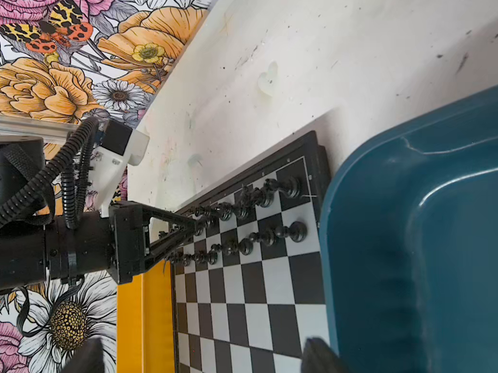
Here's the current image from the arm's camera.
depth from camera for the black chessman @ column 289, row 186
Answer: 26.6 cm or so.
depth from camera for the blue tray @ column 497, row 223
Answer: 16.3 cm or so.
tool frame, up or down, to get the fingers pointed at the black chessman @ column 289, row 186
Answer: Move down.
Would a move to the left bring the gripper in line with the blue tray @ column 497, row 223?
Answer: no
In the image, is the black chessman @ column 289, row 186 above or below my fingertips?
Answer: The black chessman @ column 289, row 186 appears above the fingertips in the image.
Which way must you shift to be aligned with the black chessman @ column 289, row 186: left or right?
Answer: right
